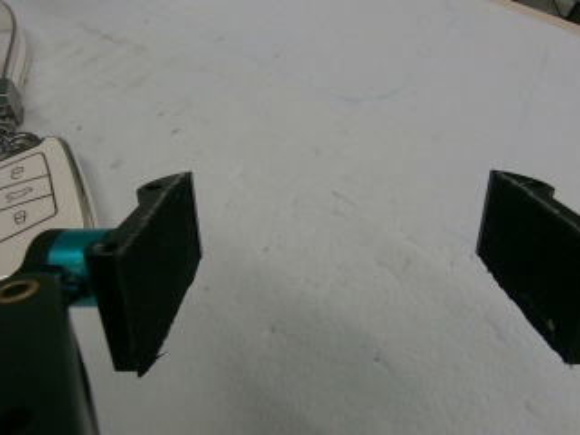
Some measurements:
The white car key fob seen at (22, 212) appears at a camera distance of 140 millimetres.
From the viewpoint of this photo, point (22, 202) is 142 millimetres away.
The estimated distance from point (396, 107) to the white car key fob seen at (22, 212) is 183 millimetres.
